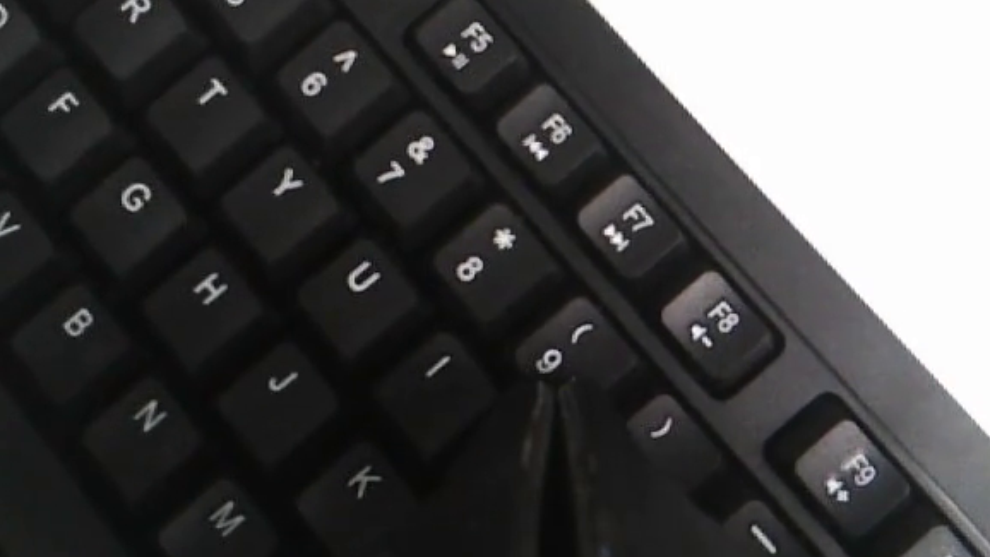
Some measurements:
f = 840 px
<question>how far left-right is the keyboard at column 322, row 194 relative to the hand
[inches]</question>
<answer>1.4 inches to the left.</answer>
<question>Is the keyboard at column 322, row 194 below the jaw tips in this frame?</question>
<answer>No.</answer>
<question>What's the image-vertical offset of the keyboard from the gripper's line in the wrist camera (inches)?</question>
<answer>1.4 inches up.</answer>
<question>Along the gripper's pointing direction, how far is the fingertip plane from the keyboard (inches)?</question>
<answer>Approximately 0.9 inches.</answer>
